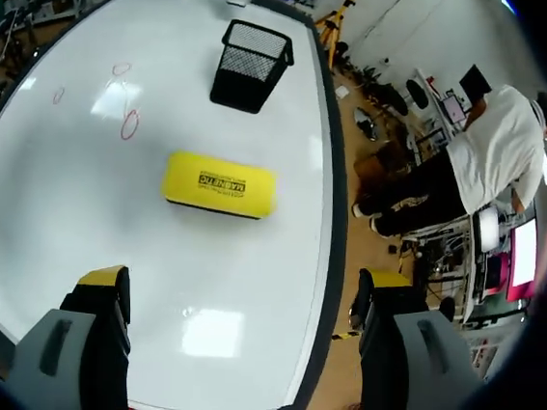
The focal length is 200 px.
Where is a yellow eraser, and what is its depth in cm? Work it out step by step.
Location: (199, 180)
Edges: (166, 174), (274, 196)
Size in the image = √((274 − 166)² + (196 − 174)²) = 110 px
True size ≈ 10.9 cm
Depth = focal length × true size ÷ size in the image = 200 × 10.9 ÷ 110 = 19.8 cm
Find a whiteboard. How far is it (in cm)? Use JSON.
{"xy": [105, 216], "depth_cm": 17.2}
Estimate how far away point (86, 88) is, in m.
0.206
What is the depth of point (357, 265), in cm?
115.4
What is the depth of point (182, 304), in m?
0.169
